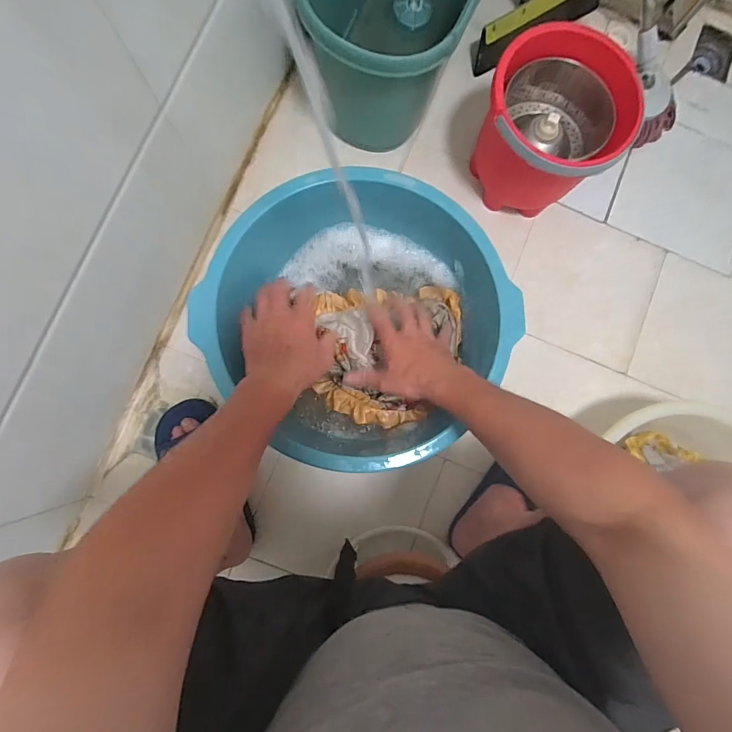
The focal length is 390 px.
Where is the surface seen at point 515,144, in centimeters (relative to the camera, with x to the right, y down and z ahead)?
(23.5, -34.6, 60.6)

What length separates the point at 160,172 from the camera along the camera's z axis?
22.64 inches

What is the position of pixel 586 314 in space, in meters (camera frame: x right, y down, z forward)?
(0.451, -0.104, 0.778)

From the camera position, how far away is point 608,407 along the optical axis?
0.767 m

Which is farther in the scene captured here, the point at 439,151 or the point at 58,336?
the point at 439,151

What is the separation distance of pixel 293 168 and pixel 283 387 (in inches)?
22.91

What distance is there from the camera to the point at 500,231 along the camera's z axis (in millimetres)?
800

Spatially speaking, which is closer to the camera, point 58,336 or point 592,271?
point 58,336

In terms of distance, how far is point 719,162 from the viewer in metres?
0.850

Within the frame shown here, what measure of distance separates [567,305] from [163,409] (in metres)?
0.813

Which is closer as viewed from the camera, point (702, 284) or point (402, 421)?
point (402, 421)

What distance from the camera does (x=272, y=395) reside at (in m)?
0.403

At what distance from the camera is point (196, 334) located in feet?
1.580

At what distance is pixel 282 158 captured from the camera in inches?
31.51

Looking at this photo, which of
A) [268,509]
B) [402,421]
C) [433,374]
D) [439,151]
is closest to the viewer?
[433,374]

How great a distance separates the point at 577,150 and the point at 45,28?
30.21 inches

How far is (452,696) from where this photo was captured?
0.251 metres

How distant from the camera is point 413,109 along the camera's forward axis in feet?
2.366

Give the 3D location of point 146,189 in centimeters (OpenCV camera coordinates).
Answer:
(-30.5, -24.5, 56.0)

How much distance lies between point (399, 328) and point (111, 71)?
426 mm

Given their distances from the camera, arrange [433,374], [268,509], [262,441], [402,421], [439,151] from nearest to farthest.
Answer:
[262,441] → [433,374] → [402,421] → [268,509] → [439,151]

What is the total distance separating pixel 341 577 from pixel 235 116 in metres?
0.762

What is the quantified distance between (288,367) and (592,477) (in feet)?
1.034
